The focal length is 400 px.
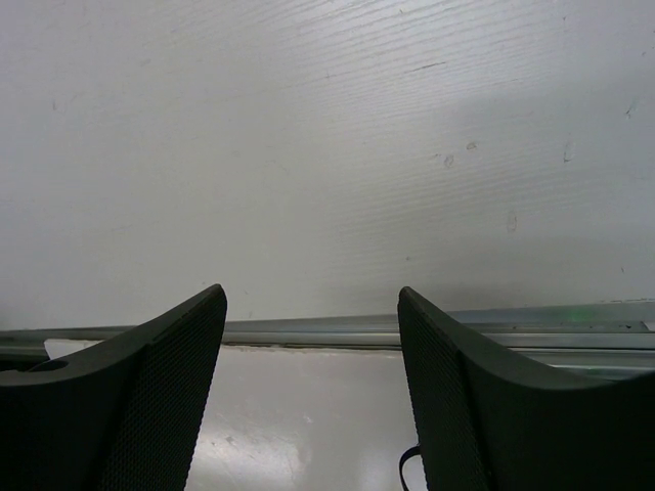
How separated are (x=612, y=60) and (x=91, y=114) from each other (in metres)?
0.352

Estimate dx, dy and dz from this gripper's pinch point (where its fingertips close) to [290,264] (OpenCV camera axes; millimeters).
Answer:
(-22, -7, 150)

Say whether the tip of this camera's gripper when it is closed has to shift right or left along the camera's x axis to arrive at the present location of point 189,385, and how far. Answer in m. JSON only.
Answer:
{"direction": "left", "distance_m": 0.032}

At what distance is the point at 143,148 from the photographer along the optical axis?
310 millimetres

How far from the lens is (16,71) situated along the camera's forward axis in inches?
12.89

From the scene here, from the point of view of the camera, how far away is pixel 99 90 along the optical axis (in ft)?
1.005

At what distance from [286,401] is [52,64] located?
33.0 cm

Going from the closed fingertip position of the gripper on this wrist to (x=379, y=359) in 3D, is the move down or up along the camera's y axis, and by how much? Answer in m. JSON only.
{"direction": "down", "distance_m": 0.063}

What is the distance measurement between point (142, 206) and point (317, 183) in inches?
6.17

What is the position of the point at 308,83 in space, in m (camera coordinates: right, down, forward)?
(-0.012, -0.107, 0.253)

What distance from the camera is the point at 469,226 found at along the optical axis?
9.75 inches

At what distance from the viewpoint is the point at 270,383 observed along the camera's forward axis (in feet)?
1.104

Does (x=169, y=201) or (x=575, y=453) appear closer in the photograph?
(x=575, y=453)

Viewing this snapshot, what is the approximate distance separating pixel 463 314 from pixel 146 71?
0.926 feet

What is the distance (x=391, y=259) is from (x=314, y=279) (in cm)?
6.0

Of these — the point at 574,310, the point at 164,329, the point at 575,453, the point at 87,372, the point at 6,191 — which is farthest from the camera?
the point at 6,191

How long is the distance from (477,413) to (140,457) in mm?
69

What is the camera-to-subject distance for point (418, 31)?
0.733 feet

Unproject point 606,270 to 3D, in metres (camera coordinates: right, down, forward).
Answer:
(0.161, 0.011, 0.230)

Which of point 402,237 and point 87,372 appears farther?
point 402,237

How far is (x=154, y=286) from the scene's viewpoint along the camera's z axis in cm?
35.3

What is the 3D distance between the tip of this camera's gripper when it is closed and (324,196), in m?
0.135

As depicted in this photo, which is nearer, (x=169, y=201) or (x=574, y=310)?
(x=574, y=310)

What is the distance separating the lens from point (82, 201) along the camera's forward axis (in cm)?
34.9

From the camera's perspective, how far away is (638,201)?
0.702 feet

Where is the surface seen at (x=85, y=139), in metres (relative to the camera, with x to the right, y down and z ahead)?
(-0.200, -0.092, 0.327)

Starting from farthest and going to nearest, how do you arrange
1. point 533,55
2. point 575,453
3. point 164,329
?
point 533,55 → point 164,329 → point 575,453
